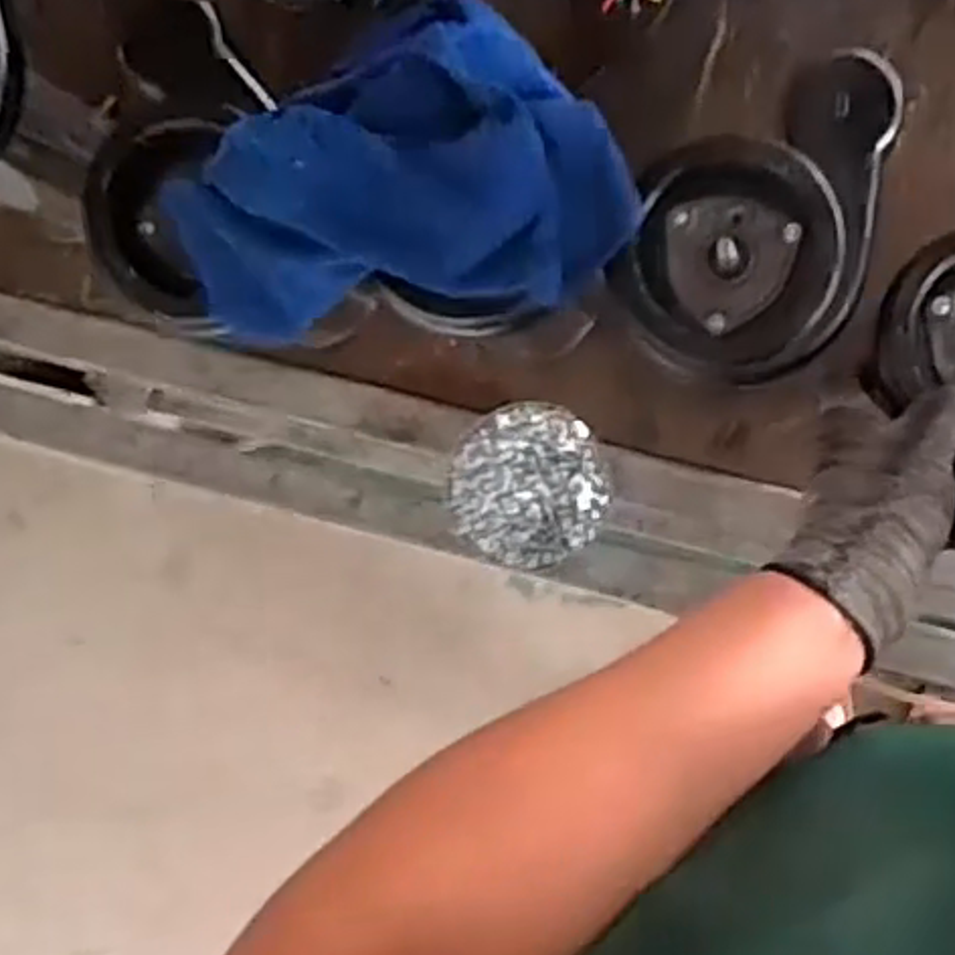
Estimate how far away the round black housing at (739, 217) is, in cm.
56.7
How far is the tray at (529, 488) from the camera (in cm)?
74.2
